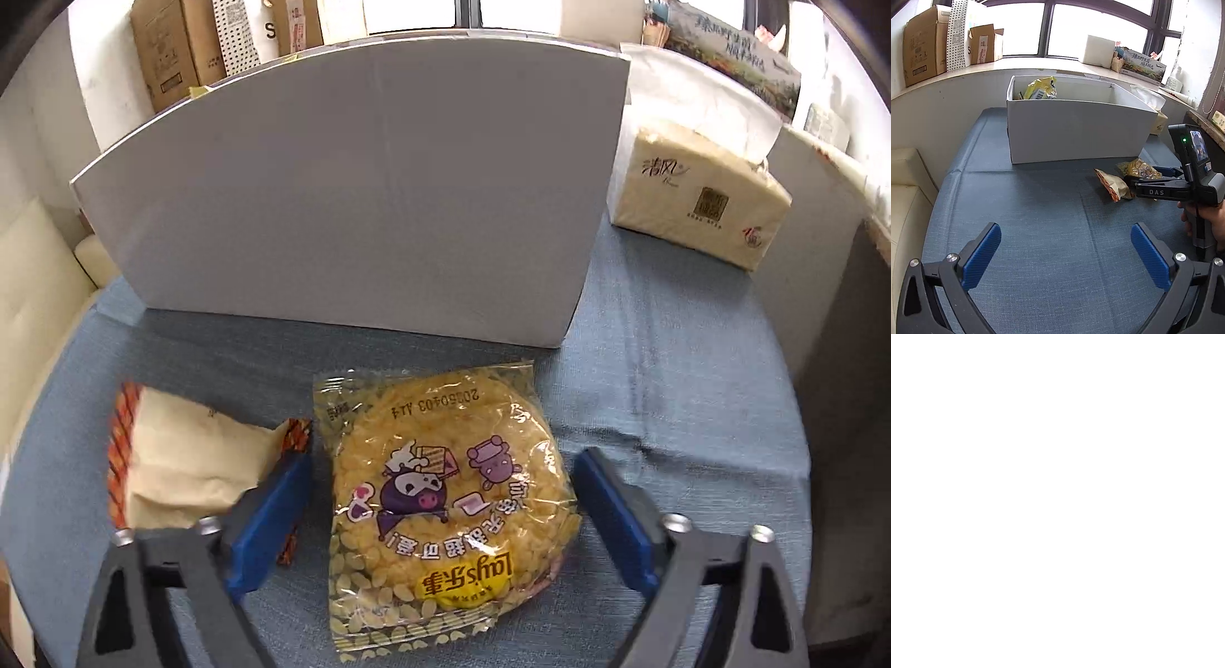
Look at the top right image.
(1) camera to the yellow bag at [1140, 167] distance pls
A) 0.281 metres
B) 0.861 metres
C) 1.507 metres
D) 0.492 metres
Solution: A) 0.281 metres
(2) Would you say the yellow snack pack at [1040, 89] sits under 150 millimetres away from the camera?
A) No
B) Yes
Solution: A) No
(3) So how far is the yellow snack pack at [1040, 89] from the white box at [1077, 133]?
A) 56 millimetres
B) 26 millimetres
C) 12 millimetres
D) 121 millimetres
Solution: D) 121 millimetres
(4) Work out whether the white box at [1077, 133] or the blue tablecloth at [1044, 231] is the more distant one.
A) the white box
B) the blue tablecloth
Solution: A) the white box
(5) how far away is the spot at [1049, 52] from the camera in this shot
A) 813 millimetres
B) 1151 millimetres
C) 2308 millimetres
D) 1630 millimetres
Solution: A) 813 millimetres
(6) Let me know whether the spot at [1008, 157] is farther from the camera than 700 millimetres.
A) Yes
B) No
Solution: B) No
